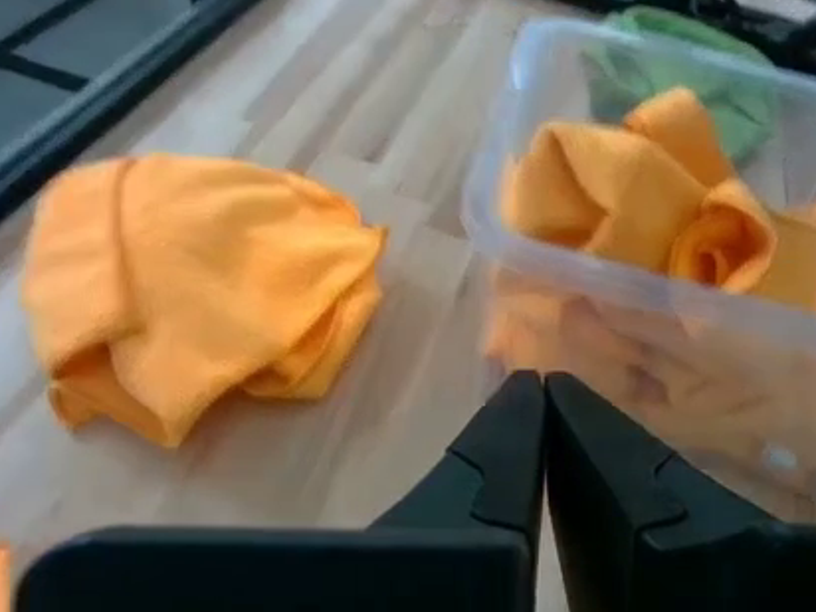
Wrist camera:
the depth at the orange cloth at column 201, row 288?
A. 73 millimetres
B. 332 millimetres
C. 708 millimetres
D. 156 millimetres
B.
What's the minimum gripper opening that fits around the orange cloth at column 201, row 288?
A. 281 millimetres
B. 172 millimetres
B.
